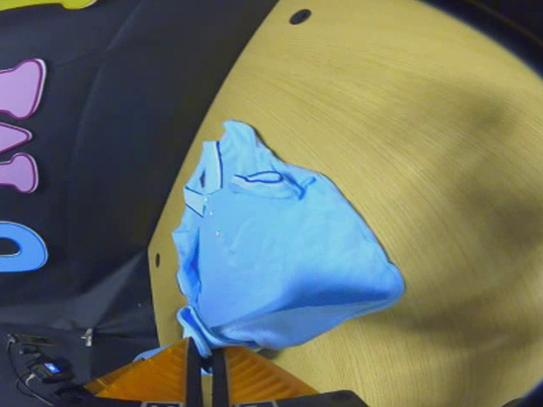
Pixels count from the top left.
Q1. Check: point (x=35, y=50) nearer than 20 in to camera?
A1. Yes

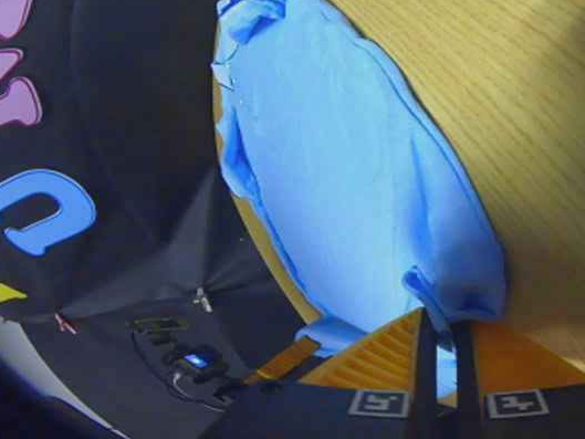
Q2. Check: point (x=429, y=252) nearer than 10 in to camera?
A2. Yes

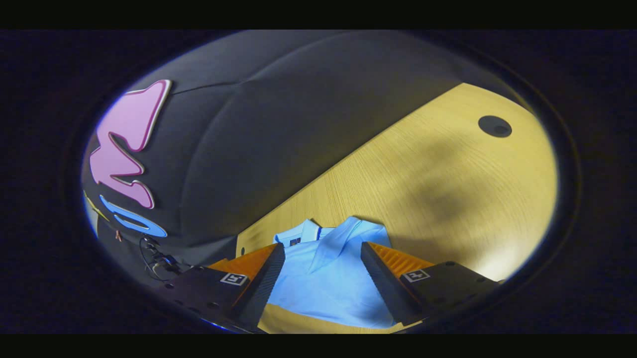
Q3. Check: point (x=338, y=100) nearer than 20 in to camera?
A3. Yes

